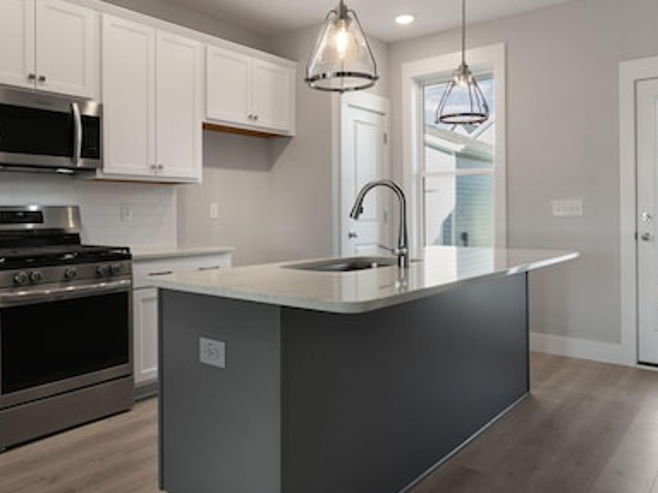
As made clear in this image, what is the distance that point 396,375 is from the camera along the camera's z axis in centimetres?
230

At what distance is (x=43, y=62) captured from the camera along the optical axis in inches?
119

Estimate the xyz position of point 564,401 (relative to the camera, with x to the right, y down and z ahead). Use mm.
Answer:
(1368, 896, 3502)

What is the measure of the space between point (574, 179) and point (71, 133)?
11.5 ft

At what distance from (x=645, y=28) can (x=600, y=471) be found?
304 cm

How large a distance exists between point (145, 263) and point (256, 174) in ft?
5.74

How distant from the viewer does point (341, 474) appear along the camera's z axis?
2.01 metres

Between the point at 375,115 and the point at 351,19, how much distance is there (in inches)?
111

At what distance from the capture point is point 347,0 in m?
4.16

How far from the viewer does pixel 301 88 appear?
4.72 metres

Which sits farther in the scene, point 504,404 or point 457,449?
point 504,404

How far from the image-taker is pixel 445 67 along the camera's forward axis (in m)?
4.89

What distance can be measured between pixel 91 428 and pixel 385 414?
1.66m

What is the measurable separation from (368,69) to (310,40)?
8.48 feet

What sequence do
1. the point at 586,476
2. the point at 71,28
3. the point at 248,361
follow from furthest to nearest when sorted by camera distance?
1. the point at 71,28
2. the point at 586,476
3. the point at 248,361

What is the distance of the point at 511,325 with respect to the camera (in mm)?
3355

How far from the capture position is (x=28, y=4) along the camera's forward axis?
2.93 metres

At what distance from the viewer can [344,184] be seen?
4683 mm

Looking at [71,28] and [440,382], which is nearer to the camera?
[440,382]

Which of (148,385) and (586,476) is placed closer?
(586,476)

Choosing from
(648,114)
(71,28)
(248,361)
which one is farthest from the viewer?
(648,114)

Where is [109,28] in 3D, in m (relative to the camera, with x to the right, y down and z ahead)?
(-1.33, -1.32, 3.32)

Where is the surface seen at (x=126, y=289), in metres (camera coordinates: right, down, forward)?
(-1.14, 0.24, 3.18)
